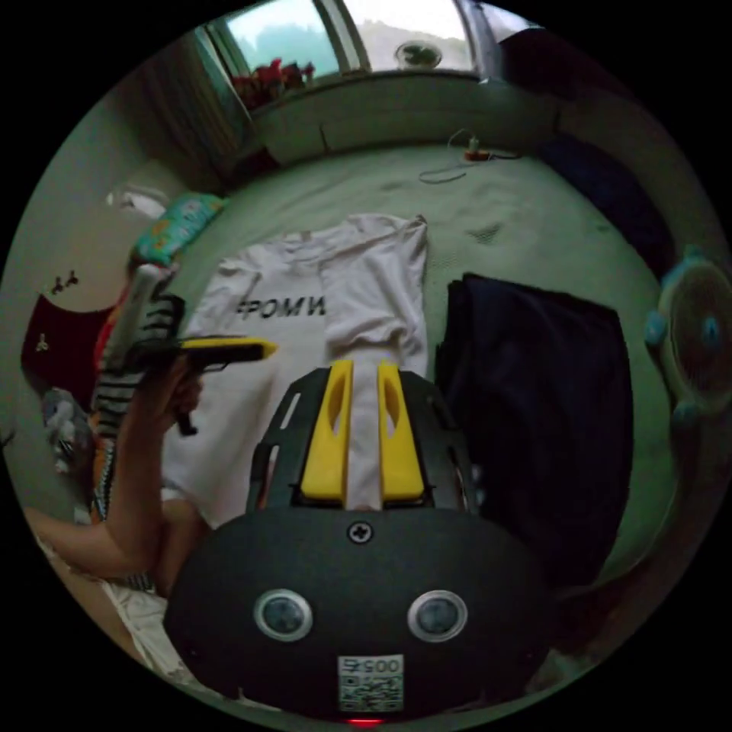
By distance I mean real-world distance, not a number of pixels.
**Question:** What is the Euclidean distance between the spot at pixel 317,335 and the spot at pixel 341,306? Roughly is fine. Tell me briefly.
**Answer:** Around 7 cm, point to point.

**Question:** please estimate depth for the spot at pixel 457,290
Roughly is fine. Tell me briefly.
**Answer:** Depth: 31 cm.

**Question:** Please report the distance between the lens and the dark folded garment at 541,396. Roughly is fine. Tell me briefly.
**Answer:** Roughly 19 cm from the viewpoint.

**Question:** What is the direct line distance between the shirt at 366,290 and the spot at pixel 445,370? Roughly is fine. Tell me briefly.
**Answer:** Straight line: 23 cm.

